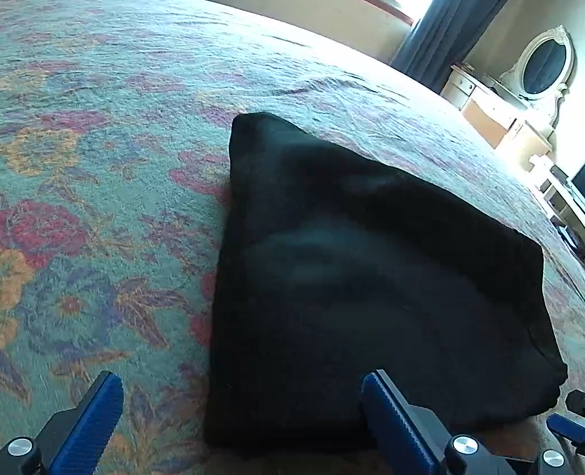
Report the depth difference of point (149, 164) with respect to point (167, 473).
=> Roughly 14.1 cm farther from the camera.
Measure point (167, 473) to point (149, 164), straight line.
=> I get 22.2 cm.
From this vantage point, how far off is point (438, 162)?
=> About 60.8 cm from the camera.
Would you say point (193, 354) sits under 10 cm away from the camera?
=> No.
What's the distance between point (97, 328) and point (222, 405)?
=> I get 7.8 cm.
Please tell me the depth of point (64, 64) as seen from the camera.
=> Depth: 34.5 cm.
